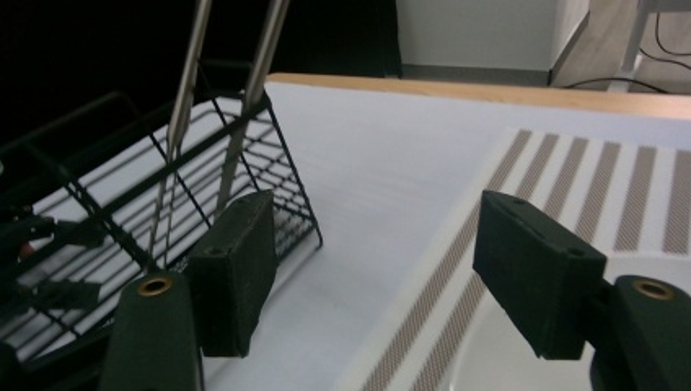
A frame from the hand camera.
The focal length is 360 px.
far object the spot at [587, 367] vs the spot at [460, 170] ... The spot at [460, 170].
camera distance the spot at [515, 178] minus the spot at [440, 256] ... 0.042 metres.
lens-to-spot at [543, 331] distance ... 0.074 metres.
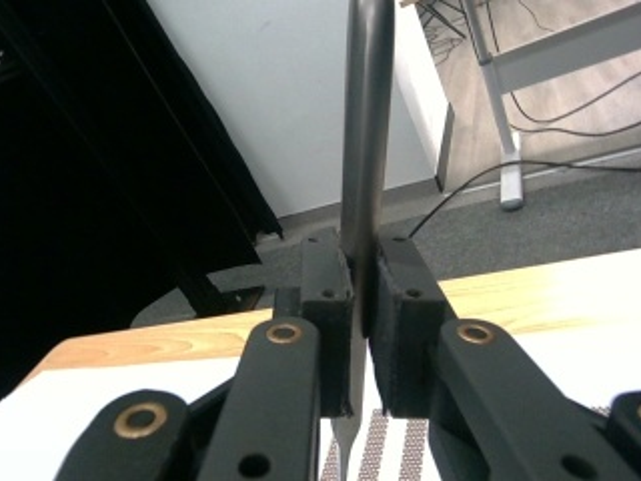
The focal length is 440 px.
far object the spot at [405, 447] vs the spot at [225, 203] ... The spot at [225, 203].
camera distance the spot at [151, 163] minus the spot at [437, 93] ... -0.678 metres.
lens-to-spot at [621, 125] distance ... 1.531 metres.
